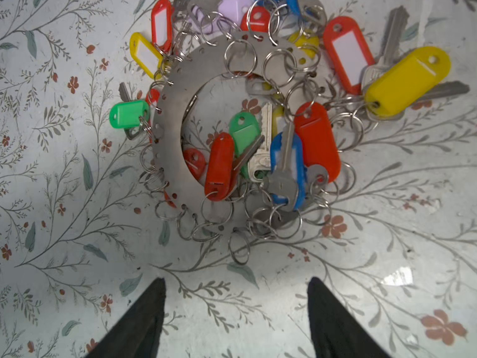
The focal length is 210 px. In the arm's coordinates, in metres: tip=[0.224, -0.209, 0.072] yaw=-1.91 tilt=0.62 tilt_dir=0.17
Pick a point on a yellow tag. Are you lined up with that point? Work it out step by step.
Yellow tag: at (145, 55)
Where the gripper would land if lowered vertically: (261, 250)
Offset right in the picture ≈ -0.100 m
Offset up in the picture ≈ 0.152 m
Picture right, in the arm's axes = (cos(yaw), sin(yaw)) = (cos(-1.91), sin(-1.91)) = (-0.333, -0.943)
Picture up, in the arm's axes = (-sin(yaw), cos(yaw)) = (0.943, -0.333)
Move = offset right × picture right + offset up × picture up = -0.100 × (-0.333, -0.943) + 0.152 × (0.943, -0.333) = (0.177, 0.044) m
Goal = tip + move = (0.224, -0.209) + (0.177, 0.044) = (0.401, -0.165) m
Length of the move = √(0.177² + 0.044²) = 0.182 m
Lined up (within 0.02 m)? 0.182 ≥ 0.02, so no
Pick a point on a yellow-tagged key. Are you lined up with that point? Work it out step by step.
Yellow-tagged key: at (423, 68)
Where the gripper would land if lowered vertically: (261, 250)
Offset right in the picture ≈ 0.097 m
Offset up in the picture ≈ 0.106 m
Picture right, in the arm's axes = (cos(yaw), sin(yaw)) = (cos(-1.91), sin(-1.91)) = (-0.333, -0.943)
Picture up, in the arm's axes = (-sin(yaw), cos(yaw)) = (0.943, -0.333)
Move = offset right × picture right + offset up × picture up = 0.097 × (-0.333, -0.943) + 0.106 × (0.943, -0.333) = (0.068, -0.127) m
Goal = tip + move = (0.224, -0.209) + (0.068, -0.127) = (0.292, -0.336) m
Length of the move = √(0.068² + (-0.127)²) = 0.144 m
Lined up (within 0.02 m)? 0.144 ≥ 0.02, so no
